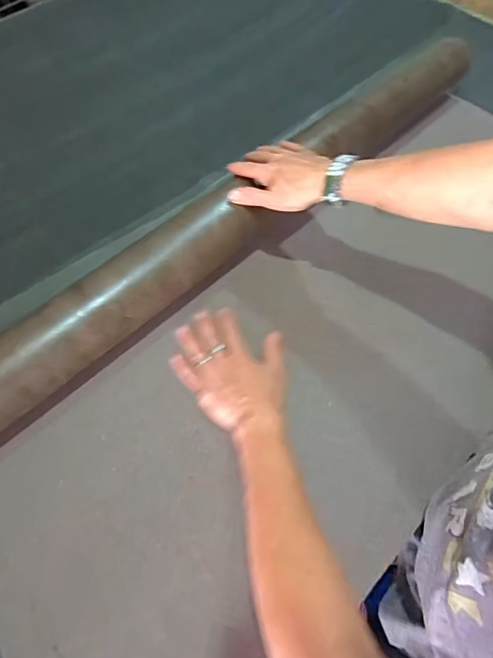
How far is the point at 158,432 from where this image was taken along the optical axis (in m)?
0.508

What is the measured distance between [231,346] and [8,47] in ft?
2.970

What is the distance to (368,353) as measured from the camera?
23.13 inches

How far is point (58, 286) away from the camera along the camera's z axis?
0.589 metres

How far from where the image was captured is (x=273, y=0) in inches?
39.16

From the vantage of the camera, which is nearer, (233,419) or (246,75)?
(233,419)

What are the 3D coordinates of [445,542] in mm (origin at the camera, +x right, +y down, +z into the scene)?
(173, 189, 391)

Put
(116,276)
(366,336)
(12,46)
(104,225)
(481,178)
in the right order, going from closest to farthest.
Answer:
(481,178) → (116,276) → (366,336) → (104,225) → (12,46)

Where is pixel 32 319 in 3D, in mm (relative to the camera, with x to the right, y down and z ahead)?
(-259, -11, 466)

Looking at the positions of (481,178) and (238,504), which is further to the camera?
(238,504)

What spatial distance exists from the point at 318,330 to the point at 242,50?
2.443 ft

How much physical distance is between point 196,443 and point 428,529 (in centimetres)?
25.8

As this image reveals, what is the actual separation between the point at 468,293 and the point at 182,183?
1.704 feet

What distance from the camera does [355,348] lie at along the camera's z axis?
0.591m

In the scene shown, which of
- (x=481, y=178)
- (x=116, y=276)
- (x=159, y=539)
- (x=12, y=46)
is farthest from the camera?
(x=12, y=46)

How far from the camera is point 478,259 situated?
2.051 ft

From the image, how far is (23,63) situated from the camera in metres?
0.866

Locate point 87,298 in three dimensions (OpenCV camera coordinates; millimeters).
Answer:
(-199, -38, 487)

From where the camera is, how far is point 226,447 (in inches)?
19.61

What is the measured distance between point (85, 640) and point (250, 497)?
22.3 cm

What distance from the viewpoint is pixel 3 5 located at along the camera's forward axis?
3.018 ft

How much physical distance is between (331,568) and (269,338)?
0.289m

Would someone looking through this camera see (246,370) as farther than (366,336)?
No
